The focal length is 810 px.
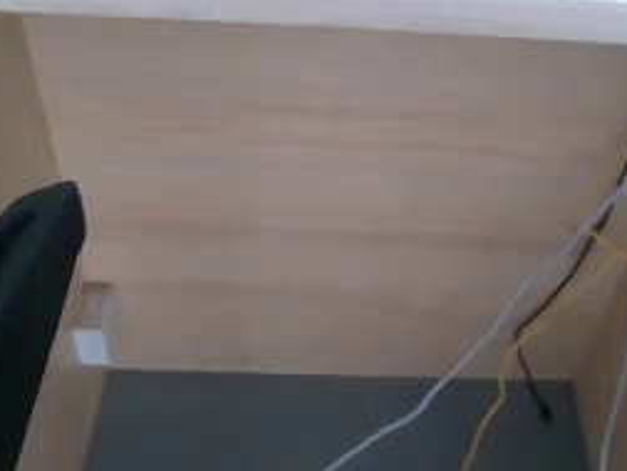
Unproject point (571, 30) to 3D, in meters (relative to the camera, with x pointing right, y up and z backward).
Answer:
(0.092, 0.073, -0.289)

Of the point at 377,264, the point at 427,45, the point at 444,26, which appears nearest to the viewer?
the point at 444,26

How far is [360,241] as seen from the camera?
1.078 metres

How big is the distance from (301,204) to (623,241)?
1.400 ft

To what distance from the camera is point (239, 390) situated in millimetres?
1251

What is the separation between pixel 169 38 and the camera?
86.7 cm

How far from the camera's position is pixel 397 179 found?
99.8cm

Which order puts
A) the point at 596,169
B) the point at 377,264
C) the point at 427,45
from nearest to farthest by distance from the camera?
the point at 427,45 < the point at 596,169 < the point at 377,264

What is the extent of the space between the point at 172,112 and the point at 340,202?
238mm

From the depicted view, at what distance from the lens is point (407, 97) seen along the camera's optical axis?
91.3 cm

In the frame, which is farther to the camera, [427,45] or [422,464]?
[422,464]

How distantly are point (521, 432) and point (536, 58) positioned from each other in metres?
0.608

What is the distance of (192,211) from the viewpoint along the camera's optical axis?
1.044 metres

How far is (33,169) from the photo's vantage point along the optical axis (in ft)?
2.964

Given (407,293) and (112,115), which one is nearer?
(112,115)

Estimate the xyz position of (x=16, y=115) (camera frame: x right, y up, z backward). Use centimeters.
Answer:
(-30.4, 12.3, -84.7)

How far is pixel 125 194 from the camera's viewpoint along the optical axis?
101.9 cm

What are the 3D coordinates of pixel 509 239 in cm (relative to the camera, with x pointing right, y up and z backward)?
(25.9, -0.6, -106.9)

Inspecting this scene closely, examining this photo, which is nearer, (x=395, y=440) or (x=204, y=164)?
(x=204, y=164)

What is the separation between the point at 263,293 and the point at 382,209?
229 mm

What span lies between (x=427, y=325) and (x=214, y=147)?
0.439 m

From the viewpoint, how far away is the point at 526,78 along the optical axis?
88.9 cm

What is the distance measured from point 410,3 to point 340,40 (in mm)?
592
